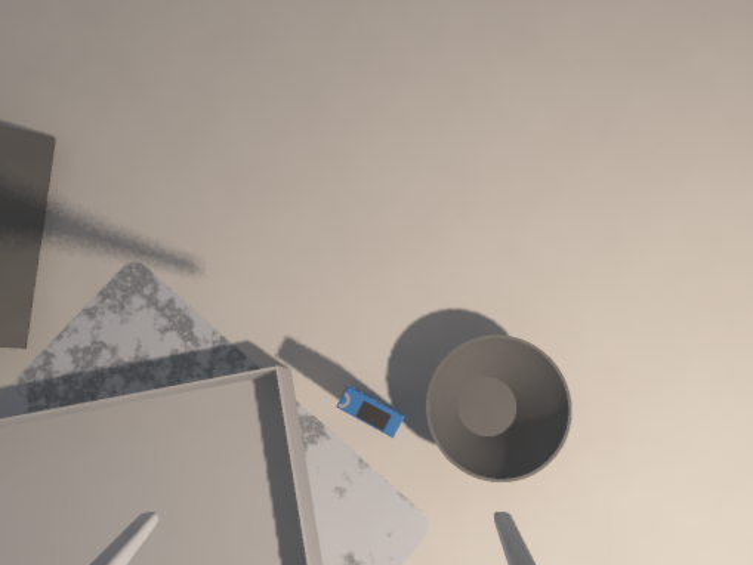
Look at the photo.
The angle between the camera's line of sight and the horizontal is 77 deg.
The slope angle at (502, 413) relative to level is 0 deg.
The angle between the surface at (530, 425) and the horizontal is 59 deg.
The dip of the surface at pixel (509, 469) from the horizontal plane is 65 deg.
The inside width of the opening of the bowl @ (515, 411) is 8 cm.
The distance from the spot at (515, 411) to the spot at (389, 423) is 11 cm.
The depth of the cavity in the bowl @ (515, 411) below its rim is 4 cm.
